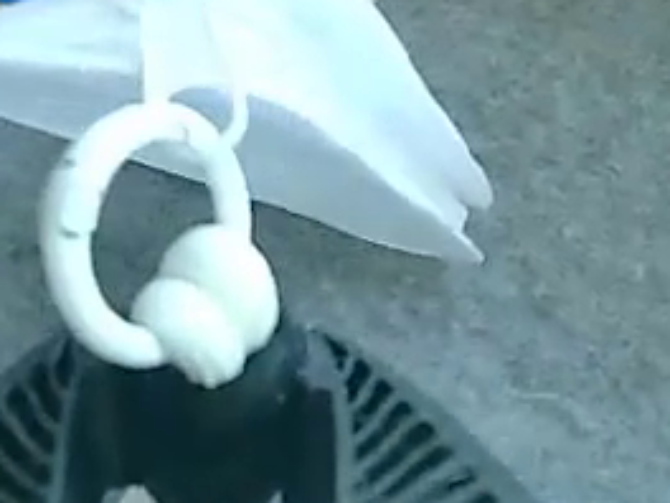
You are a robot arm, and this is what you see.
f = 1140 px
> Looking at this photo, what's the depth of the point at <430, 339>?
30.4 centimetres.
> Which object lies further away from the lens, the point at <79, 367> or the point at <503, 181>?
The point at <503, 181>.
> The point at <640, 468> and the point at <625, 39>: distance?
16.5 centimetres.
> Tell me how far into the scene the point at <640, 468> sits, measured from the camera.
28.6 centimetres.
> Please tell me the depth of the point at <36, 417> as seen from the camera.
11.1 centimetres.
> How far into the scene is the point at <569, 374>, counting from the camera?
30.2 centimetres.
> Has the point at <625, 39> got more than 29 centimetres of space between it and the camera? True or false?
True.
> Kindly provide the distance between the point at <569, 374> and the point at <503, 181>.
6.8 centimetres.
